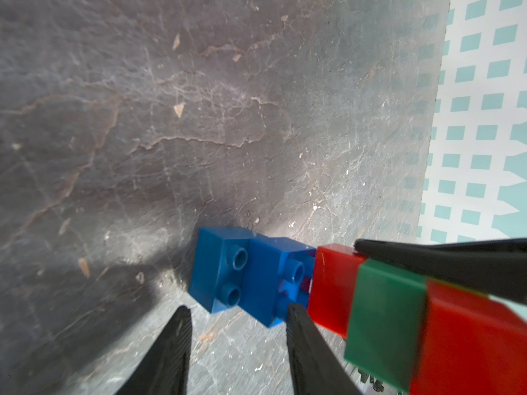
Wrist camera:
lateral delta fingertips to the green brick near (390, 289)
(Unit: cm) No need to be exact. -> Maybe 5 cm right.
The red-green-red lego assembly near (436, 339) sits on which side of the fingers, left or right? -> Right, I think.
